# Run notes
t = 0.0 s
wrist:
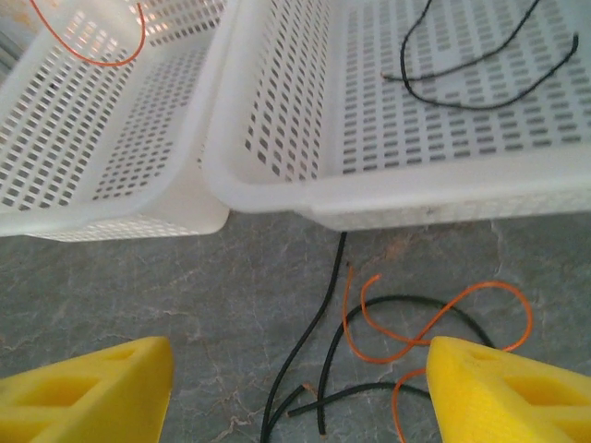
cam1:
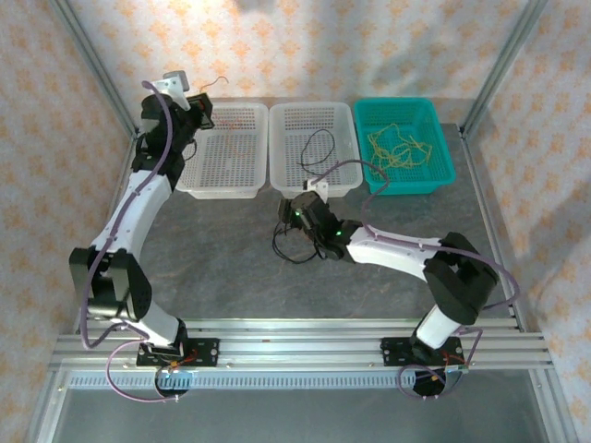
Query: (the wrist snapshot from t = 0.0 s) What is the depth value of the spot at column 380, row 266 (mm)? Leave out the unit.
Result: 238
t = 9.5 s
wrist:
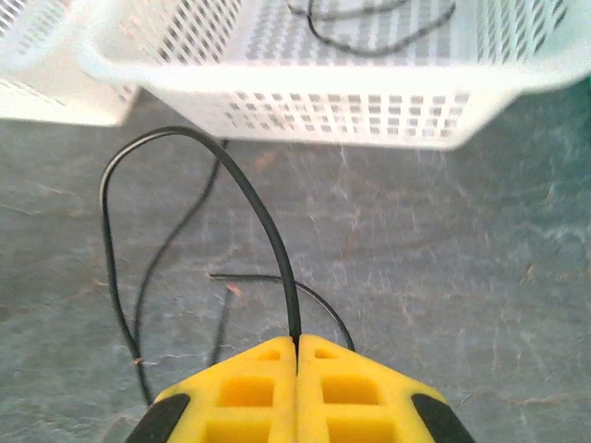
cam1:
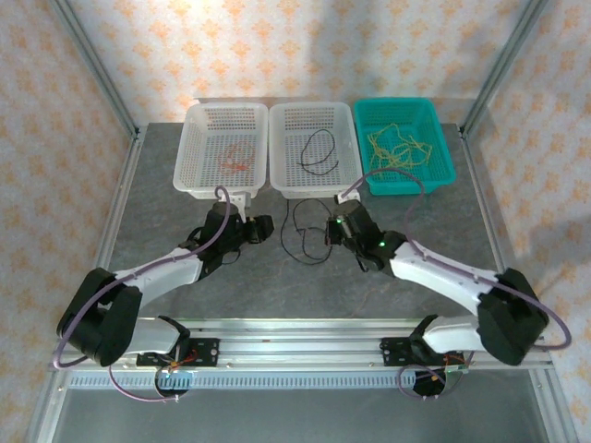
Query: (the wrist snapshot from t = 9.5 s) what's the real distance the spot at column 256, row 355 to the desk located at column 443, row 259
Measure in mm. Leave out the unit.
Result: 173
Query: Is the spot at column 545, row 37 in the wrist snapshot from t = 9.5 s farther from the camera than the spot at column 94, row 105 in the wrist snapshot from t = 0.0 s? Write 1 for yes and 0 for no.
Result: 0
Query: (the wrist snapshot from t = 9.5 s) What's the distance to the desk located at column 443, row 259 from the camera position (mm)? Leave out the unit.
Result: 221
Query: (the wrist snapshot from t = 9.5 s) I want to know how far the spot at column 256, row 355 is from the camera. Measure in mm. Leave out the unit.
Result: 79
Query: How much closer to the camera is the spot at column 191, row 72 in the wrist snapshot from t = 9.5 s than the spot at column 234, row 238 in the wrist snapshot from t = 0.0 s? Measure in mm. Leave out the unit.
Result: 122
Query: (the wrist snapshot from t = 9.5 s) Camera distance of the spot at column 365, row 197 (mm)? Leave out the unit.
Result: 248
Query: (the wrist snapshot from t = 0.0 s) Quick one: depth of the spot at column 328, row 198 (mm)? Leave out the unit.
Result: 146
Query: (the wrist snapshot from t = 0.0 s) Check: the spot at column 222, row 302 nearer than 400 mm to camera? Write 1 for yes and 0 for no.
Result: 1
